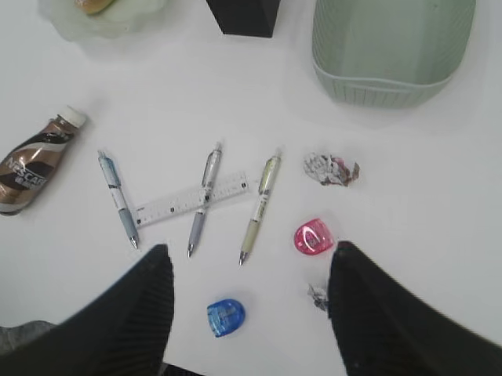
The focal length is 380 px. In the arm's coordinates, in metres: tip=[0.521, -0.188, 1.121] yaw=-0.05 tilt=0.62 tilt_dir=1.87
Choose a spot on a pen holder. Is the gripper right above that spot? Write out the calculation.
Pen holder: at (239, 17)
Where the gripper would land: (311, 237)
Gap right in the picture ≈ -0.083 m
Gap up in the picture ≈ 0.275 m
Picture right, in the arm's axes = (cos(yaw), sin(yaw)) = (cos(-0.05), sin(-0.05)) = (0.999, -0.050)
Picture up, in the arm's axes = (-sin(yaw), cos(yaw)) = (0.050, 0.999)
Move = gap right × picture right + gap up × picture up = -0.083 × (0.999, -0.050) + 0.275 × (0.050, 0.999) = (-0.069, 0.279) m
New position = tip + move = (0.521, -0.188) + (-0.069, 0.279) = (0.452, 0.091) m
Length of the move = √((-0.069)² + 0.279²) = 0.287 m
Lined up (within 0.02 m)? 0.287 ≥ 0.02, so no
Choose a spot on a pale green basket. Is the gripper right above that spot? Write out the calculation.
Pale green basket: at (384, 52)
Where the gripper would land: (311, 237)
Gap right in the picture ≈ 0.093 m
Gap up in the picture ≈ 0.224 m
Picture right, in the arm's axes = (cos(yaw), sin(yaw)) = (cos(-0.05), sin(-0.05)) = (0.999, -0.050)
Picture up, in the arm's axes = (-sin(yaw), cos(yaw)) = (0.050, 0.999)
Move = gap right × picture right + gap up × picture up = 0.093 × (0.999, -0.050) + 0.224 × (0.050, 0.999) = (0.104, 0.219) m
New position = tip + move = (0.521, -0.188) + (0.104, 0.219) = (0.625, 0.031) m
Length of the move = √(0.104² + 0.219²) = 0.242 m
Lined up (within 0.02 m)? 0.242 ≥ 0.02, so no
